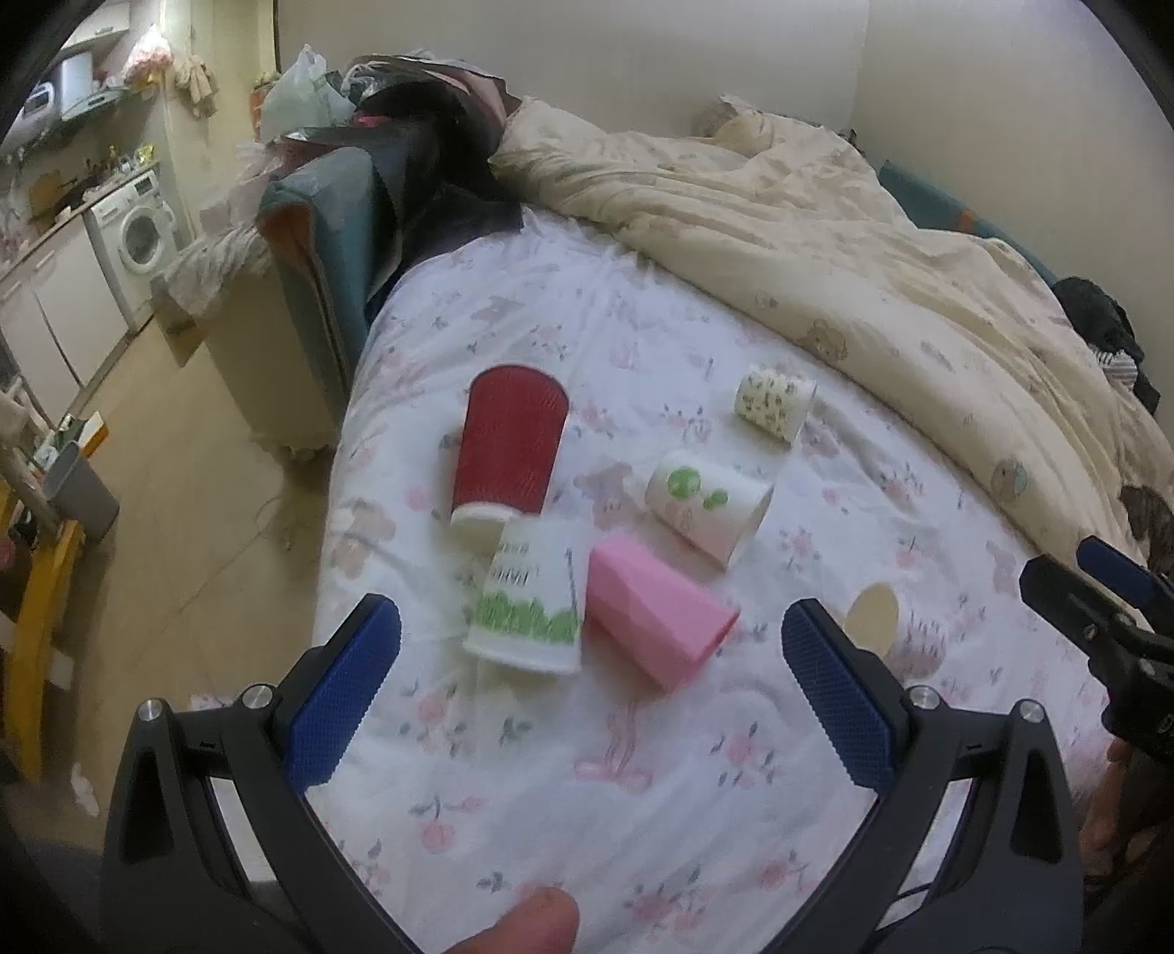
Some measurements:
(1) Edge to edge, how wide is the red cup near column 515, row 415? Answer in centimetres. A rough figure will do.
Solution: It's about 7cm across.
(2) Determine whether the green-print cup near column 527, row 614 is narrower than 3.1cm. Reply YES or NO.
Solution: NO
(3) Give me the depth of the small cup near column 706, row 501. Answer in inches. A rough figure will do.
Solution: The small cup near column 706, row 501 sits about 12in away.
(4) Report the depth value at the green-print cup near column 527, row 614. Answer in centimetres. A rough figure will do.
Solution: Roughly 23cm.
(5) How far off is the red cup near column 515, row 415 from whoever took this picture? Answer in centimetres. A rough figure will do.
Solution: Estimated at 33cm.
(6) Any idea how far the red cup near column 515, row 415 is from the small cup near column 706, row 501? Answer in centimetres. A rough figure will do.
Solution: Approximately 15cm.
